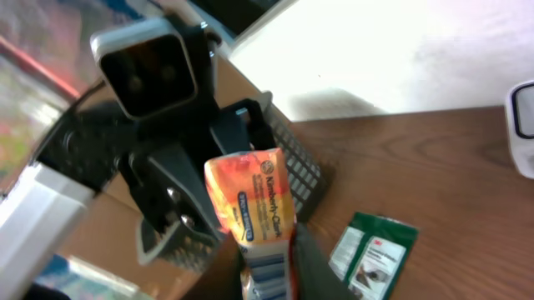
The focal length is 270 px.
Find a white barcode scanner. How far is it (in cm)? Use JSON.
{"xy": [520, 100], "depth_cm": 38.1}
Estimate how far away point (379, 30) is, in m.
0.516
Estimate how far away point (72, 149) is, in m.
0.212
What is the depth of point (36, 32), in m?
0.796
